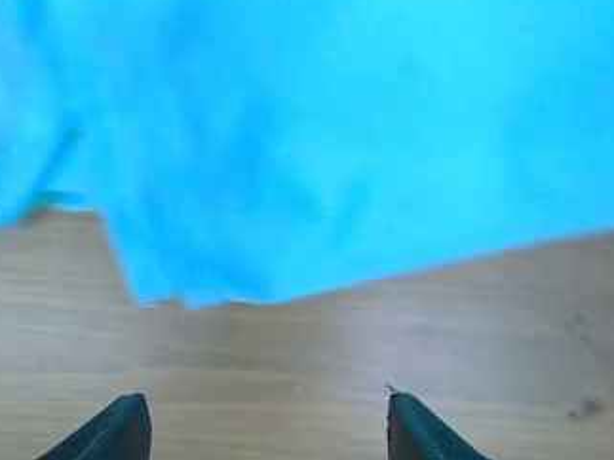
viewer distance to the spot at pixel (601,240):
29.7 centimetres.
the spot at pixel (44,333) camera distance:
31.4 centimetres.
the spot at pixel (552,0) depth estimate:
26.0 centimetres.
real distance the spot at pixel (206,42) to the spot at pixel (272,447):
17.0 centimetres.
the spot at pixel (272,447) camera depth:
32.1 centimetres.
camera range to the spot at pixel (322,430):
31.8 centimetres.
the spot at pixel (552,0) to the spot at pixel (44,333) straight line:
23.5 centimetres.
